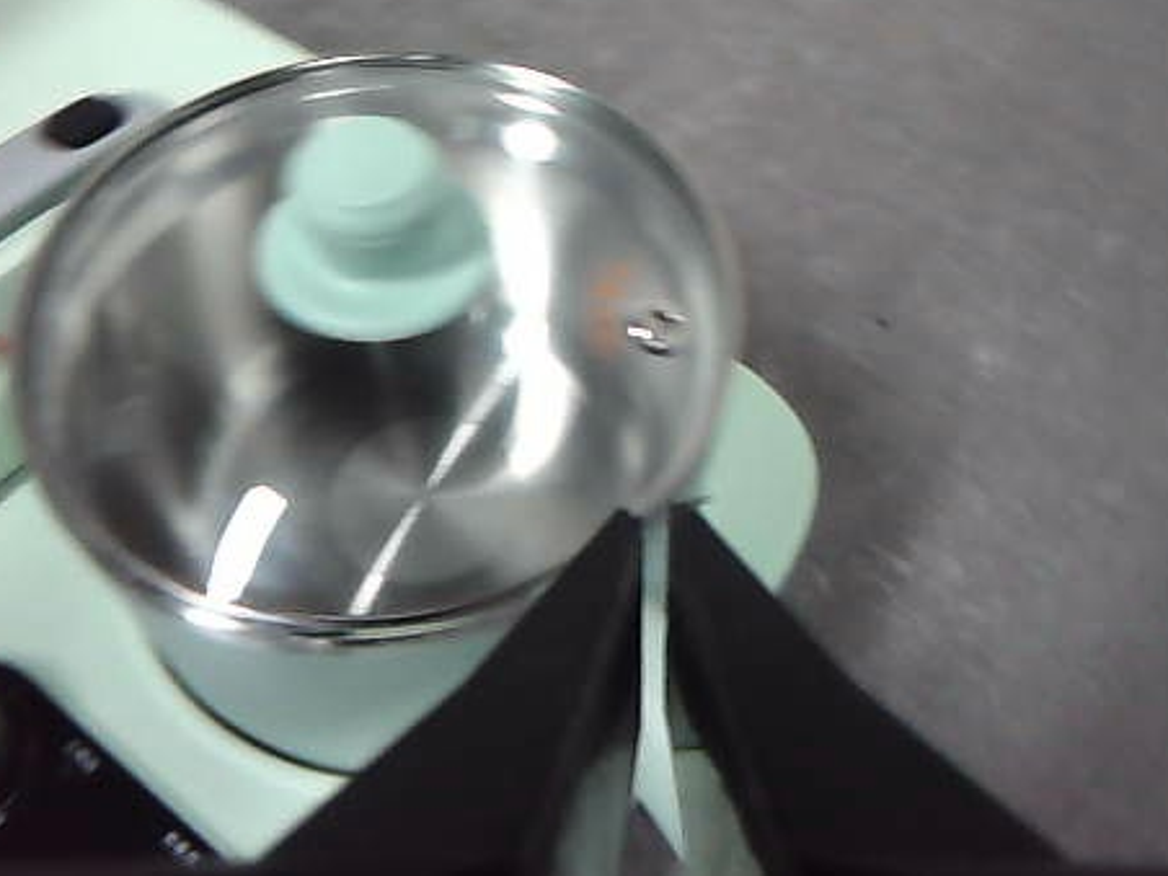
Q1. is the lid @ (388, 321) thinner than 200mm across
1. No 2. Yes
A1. 2

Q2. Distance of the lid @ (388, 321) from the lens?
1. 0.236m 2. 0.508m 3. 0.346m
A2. 1

